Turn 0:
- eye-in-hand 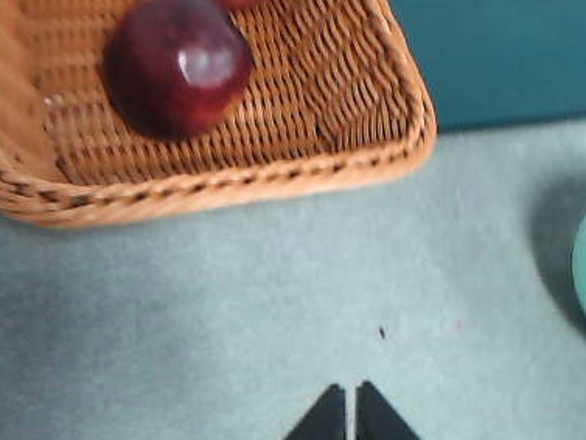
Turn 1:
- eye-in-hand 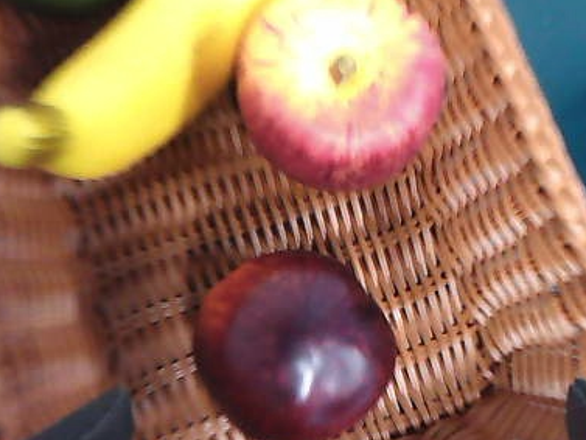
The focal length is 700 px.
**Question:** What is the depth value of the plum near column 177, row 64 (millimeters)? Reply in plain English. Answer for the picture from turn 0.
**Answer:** The depth is 294 mm.

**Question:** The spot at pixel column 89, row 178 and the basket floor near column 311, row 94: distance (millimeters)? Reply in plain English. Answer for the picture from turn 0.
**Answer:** Approximately 121 mm.

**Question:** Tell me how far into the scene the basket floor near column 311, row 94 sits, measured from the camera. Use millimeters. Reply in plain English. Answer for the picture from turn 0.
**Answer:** Somewhere near 371 mm.

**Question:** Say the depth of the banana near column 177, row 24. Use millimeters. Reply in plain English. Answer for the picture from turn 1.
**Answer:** It's about 238 mm away.

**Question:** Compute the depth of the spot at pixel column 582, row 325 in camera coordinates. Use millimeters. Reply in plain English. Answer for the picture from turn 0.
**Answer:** The camera is 375 mm from the spot at pixel column 582, row 325.

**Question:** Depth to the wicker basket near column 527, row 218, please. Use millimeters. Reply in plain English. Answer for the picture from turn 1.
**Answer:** 239 mm from the camera.

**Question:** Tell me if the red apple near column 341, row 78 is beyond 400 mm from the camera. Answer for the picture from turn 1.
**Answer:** no

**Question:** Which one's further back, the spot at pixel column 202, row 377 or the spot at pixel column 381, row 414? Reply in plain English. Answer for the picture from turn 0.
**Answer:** The spot at pixel column 202, row 377, I'd say.

